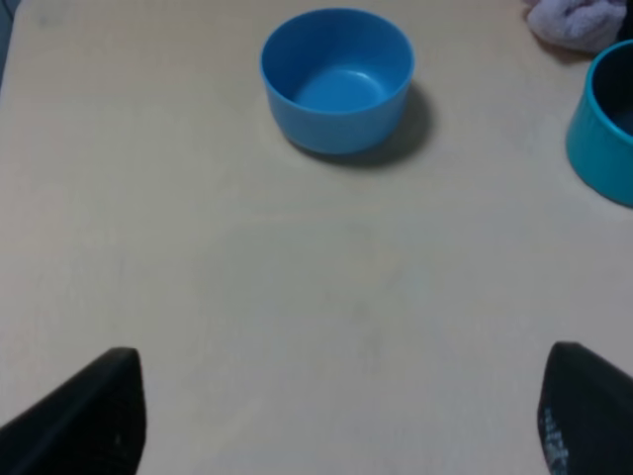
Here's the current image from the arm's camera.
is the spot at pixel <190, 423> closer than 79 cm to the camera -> Yes.
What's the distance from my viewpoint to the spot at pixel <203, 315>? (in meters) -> 0.398 m.
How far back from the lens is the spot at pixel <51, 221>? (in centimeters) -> 44.5 cm.
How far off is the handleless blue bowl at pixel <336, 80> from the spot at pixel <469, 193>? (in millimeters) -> 145 mm.
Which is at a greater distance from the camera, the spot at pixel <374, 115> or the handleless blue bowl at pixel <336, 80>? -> The handleless blue bowl at pixel <336, 80>.
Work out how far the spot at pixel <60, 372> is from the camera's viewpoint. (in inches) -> 14.8 in.
